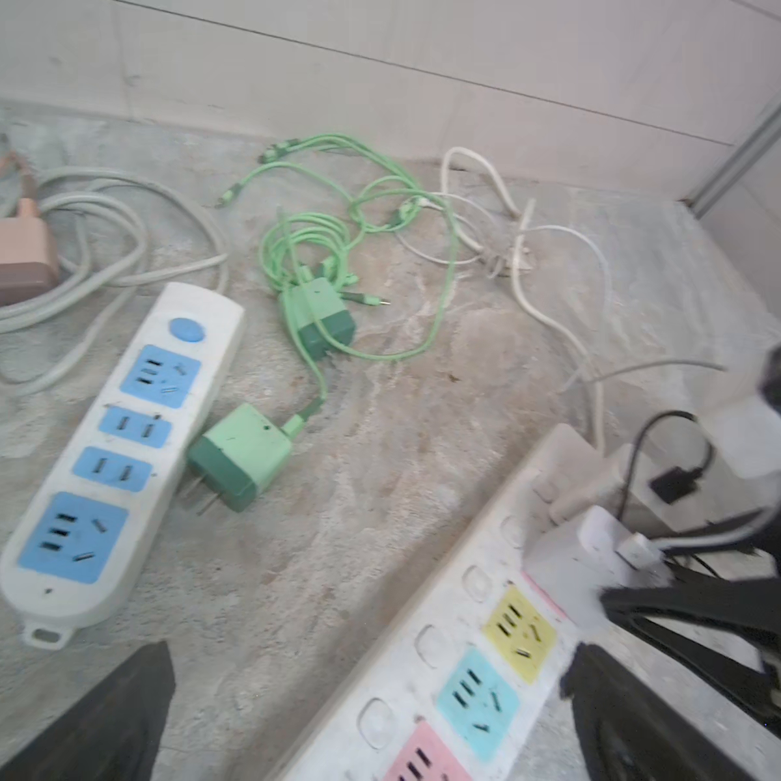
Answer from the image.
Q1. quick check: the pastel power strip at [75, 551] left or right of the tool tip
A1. My answer: left.

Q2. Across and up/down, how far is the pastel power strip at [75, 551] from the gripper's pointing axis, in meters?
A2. It's 0.13 meters to the left and 0.05 meters down.

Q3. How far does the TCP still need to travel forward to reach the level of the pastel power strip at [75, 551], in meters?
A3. That'd be 0.08 meters.

